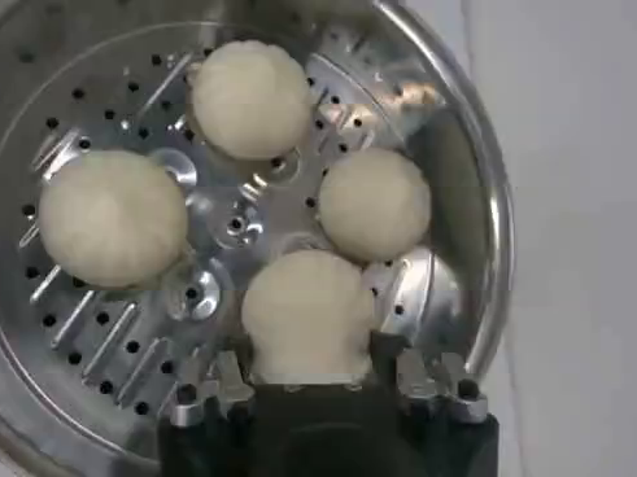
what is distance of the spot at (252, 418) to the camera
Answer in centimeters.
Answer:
12.1 cm.
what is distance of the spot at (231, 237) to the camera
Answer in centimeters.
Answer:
26.2 cm.
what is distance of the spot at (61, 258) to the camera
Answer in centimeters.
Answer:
19.8 cm.
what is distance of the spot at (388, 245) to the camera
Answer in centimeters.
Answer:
26.2 cm.
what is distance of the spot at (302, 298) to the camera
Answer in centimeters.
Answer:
20.1 cm.
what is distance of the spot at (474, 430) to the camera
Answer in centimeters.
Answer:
12.3 cm.
